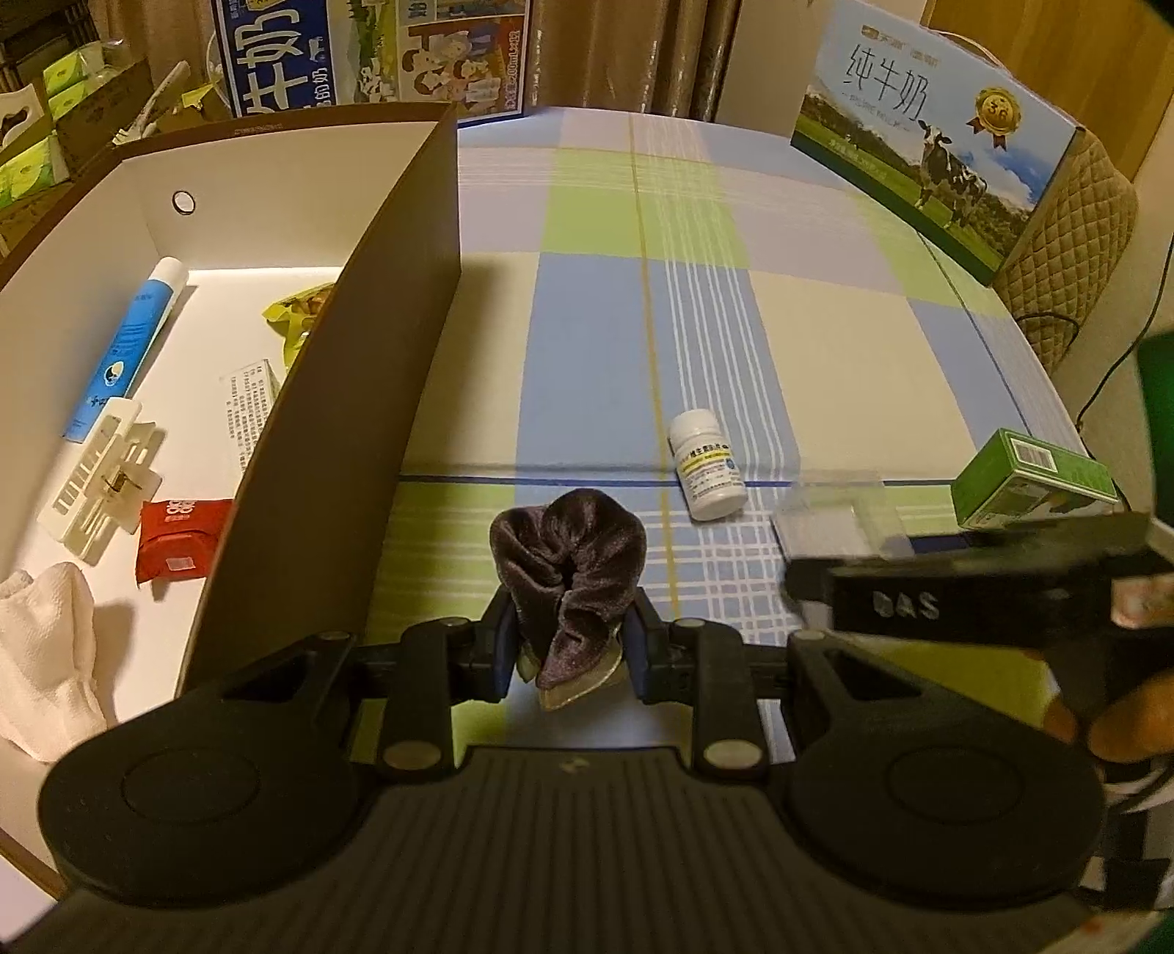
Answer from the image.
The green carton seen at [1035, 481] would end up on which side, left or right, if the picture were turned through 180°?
left

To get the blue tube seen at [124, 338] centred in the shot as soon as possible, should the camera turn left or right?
left

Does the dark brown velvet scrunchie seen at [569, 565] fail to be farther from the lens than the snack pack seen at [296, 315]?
yes

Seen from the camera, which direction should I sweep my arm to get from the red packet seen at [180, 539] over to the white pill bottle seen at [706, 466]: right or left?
right

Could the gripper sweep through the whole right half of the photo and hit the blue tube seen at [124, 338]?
no

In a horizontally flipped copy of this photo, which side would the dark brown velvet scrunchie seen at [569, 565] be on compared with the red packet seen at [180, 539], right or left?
left

